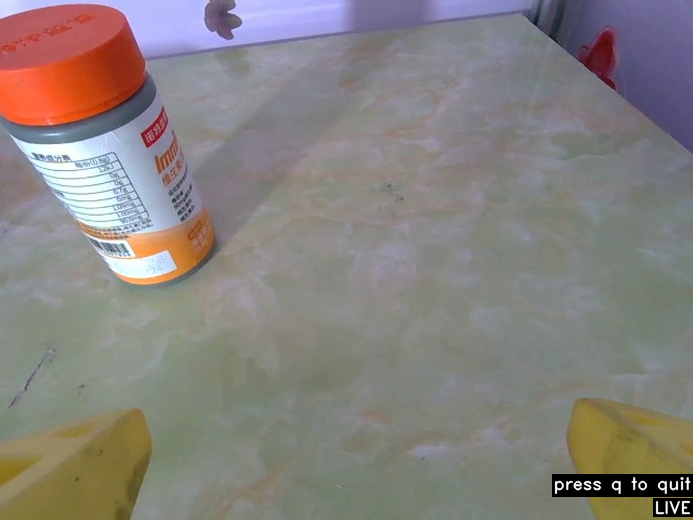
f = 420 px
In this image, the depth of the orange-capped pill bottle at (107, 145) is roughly 6 inches.
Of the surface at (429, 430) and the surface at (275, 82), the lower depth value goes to the surface at (429, 430).
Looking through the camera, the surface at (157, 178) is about 7 inches away.
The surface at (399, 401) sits 6 inches from the camera.
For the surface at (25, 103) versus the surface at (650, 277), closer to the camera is the surface at (25, 103).
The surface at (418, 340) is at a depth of 7 inches.
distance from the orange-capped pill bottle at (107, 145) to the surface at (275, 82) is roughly 8 inches
